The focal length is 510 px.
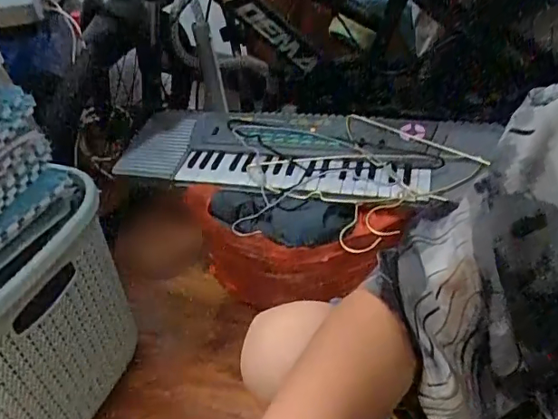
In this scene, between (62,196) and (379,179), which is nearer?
(62,196)

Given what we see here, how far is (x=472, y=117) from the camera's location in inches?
34.50

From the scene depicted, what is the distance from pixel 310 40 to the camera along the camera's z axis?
95.4 cm

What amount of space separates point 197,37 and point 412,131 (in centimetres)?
52.0

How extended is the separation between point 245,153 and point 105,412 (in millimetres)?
507

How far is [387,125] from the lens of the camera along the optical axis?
2.912ft

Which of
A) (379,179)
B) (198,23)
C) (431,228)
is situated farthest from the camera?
(198,23)

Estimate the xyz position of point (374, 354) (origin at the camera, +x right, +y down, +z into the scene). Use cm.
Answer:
(6.7, 10.2, 35.6)

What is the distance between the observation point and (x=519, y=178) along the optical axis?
275 mm

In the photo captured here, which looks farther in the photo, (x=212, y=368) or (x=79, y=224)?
(x=212, y=368)

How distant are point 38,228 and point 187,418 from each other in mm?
444

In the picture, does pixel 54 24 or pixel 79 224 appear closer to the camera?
pixel 79 224

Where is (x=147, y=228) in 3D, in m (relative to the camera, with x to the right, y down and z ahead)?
(-0.222, 0.031, 0.855)

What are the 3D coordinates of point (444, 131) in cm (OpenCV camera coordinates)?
(27.9, -13.2, 85.7)

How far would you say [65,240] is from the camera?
2.285ft

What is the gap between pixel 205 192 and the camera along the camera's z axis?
862 millimetres

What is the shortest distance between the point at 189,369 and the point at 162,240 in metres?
0.25

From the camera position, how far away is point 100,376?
32.69 inches

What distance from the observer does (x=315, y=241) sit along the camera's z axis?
2.592 feet

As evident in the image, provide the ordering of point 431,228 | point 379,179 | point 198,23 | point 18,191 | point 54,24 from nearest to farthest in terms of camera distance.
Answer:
1. point 431,228
2. point 18,191
3. point 379,179
4. point 198,23
5. point 54,24

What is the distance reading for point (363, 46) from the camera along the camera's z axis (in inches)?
41.36

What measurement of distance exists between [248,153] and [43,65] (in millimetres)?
740

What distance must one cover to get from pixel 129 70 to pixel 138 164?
234mm
